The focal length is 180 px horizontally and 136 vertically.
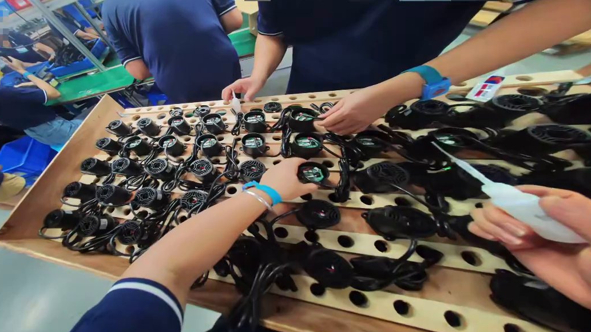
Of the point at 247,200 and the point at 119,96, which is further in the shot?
the point at 119,96

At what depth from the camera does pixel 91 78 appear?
78.3cm

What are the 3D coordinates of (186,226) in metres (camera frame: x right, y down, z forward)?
(-0.129, 0.106, 0.209)

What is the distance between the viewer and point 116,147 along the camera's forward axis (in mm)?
407

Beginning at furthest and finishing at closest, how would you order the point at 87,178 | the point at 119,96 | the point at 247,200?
the point at 119,96 → the point at 87,178 → the point at 247,200

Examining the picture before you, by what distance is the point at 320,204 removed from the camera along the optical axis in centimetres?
39.1

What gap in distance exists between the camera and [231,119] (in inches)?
20.93

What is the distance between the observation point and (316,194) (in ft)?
1.504

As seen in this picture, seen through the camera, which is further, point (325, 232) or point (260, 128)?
point (260, 128)

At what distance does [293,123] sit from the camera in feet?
1.739

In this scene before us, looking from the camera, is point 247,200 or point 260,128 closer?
point 247,200

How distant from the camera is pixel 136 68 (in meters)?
0.511

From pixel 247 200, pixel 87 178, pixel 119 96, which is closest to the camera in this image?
pixel 247 200

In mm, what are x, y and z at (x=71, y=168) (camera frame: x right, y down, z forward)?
(-621, 28, 318)

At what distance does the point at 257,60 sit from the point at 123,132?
1.814 feet

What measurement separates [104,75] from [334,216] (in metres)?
1.762

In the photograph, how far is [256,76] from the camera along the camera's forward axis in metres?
0.533

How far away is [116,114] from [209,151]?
0.489 meters

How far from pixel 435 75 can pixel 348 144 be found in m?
0.187

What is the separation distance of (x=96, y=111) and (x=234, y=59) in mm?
578

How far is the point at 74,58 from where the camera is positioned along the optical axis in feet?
2.168

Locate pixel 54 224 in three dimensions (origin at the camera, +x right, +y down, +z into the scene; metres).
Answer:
(-0.545, 0.208, 0.258)

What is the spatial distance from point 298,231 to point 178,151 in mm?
380
